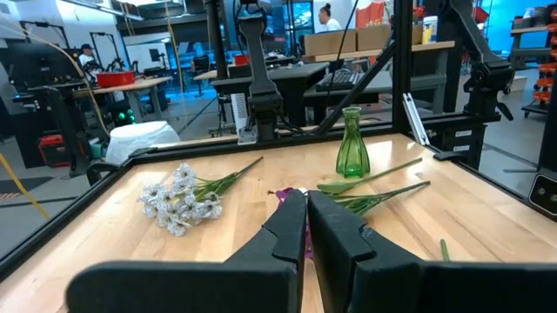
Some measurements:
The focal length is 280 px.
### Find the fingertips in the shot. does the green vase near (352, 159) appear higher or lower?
Higher.

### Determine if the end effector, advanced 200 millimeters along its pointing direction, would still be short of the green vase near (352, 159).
Yes.

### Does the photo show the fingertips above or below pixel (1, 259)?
Above.

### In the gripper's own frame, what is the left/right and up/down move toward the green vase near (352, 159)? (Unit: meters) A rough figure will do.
Right: 0.12 meters, down: 0.13 meters.

